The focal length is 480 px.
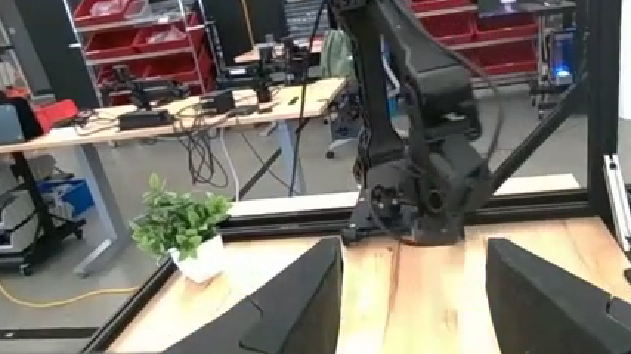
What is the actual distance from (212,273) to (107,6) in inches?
198.88

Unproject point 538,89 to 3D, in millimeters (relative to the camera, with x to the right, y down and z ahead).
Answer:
(2072, -817, 4223)

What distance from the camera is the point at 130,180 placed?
401.9 centimetres

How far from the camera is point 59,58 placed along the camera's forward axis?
5.34 m

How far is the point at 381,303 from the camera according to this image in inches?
25.99

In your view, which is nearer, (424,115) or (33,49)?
(424,115)

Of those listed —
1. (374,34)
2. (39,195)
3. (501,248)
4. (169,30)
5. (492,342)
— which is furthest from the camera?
(169,30)

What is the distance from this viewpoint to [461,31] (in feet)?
14.39

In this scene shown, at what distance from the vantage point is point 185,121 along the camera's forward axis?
7.669 feet

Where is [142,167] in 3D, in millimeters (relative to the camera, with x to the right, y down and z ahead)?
(-1462, -80, 4308)

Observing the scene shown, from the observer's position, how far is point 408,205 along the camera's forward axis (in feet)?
2.19

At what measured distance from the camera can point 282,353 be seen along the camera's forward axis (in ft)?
0.20

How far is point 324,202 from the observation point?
0.99m

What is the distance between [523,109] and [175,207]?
3.82 meters

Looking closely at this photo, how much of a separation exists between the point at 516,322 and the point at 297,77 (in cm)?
264.8

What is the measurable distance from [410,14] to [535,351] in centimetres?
56.9

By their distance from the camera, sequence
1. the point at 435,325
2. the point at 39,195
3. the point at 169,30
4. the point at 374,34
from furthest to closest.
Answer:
the point at 169,30
the point at 39,195
the point at 374,34
the point at 435,325

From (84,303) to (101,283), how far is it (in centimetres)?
16.1

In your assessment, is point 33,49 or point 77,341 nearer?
point 77,341

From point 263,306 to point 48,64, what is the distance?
6.12 m

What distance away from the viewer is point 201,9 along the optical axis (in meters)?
5.01

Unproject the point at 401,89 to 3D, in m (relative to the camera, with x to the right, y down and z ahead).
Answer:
(0.105, -0.106, 0.571)

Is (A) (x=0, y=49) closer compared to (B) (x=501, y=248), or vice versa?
(B) (x=501, y=248)
